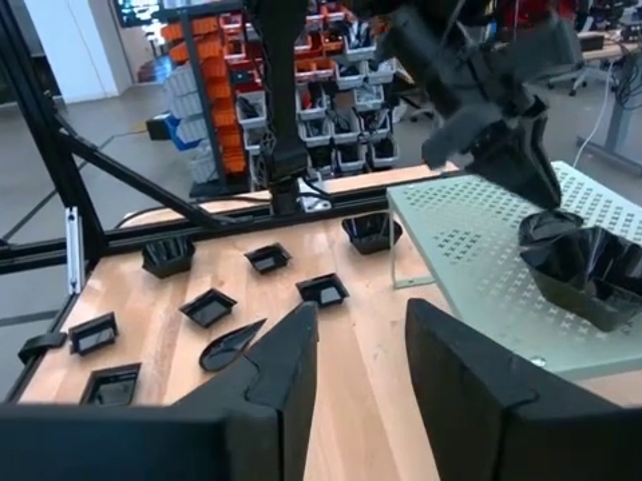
Straight-line distance, the surface at column 190, row 183 to the surface at column 500, row 221: 9.2 ft.
The surface at column 214, row 82 appears at a camera distance of 8.1 ft.
The distance between the lens and the surface at column 618, row 78 is 8.6 ft.
